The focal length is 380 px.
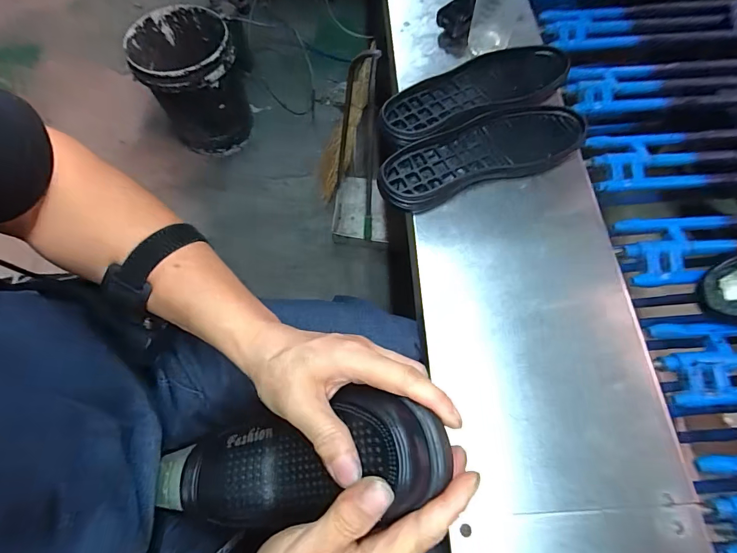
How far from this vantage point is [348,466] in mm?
229

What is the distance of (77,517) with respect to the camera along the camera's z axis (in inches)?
7.81

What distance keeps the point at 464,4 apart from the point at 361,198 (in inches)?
32.46

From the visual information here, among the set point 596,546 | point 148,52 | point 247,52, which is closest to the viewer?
point 596,546

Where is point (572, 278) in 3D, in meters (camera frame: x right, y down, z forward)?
(0.236, 0.002, 0.440)

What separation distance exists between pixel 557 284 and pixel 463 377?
0.153 metres

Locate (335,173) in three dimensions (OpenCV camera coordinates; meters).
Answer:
(-0.117, -0.365, 1.356)

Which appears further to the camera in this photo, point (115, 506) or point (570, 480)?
point (570, 480)

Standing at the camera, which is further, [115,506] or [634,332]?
[634,332]

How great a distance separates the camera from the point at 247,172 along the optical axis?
1478 millimetres

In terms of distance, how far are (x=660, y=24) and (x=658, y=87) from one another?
0.150 m

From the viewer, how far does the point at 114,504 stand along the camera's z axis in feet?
0.781

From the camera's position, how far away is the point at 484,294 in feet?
1.439

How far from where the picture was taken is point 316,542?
0.212 metres

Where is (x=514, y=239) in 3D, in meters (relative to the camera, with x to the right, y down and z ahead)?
(0.177, -0.045, 0.463)

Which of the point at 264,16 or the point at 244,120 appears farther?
the point at 264,16

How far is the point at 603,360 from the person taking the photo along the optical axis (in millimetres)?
405

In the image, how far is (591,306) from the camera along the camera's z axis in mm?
427

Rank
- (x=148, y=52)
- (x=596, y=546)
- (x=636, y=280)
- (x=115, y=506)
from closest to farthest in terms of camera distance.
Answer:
(x=115, y=506), (x=596, y=546), (x=636, y=280), (x=148, y=52)

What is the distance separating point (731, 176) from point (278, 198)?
1.240m

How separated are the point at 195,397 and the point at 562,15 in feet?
2.696

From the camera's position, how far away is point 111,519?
234 millimetres

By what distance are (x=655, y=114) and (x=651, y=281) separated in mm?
281
